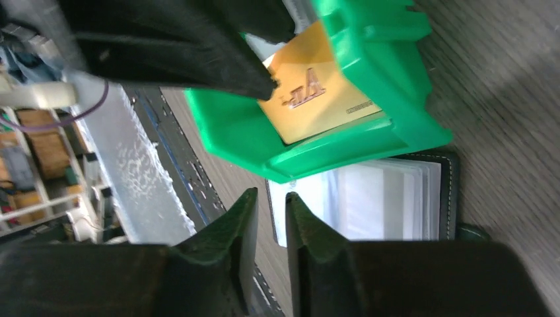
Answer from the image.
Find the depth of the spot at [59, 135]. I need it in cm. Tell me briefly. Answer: The spot at [59, 135] sits 351.9 cm from the camera.
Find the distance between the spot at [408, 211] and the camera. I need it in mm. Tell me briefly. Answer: The camera sees the spot at [408, 211] at a depth of 164 mm.
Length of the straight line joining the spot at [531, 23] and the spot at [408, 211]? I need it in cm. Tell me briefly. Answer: From the spot at [531, 23] to the spot at [408, 211] it is 10.2 cm.
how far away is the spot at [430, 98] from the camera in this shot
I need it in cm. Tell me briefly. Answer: The estimated depth of the spot at [430, 98] from the camera is 15.2 cm.
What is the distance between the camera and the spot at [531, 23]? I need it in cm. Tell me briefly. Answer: In this image, the depth of the spot at [531, 23] is roughly 11.7 cm.
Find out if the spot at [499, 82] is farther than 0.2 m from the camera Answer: no
